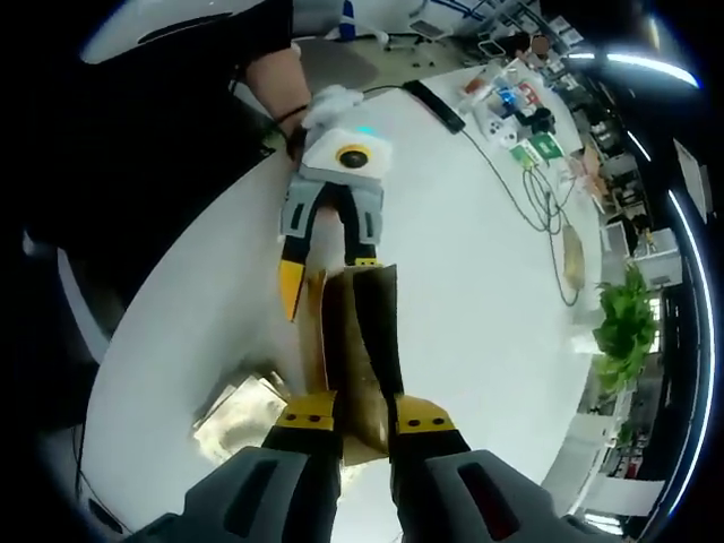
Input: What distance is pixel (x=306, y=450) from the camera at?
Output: approximately 6.1 centimeters
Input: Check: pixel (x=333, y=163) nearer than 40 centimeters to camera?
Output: yes
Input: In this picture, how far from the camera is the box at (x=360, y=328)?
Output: approximately 12.2 centimeters
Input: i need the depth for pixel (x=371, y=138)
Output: approximately 16.0 centimeters
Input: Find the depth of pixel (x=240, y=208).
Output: approximately 24.5 centimeters
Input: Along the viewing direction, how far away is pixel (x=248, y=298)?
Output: approximately 23.8 centimeters
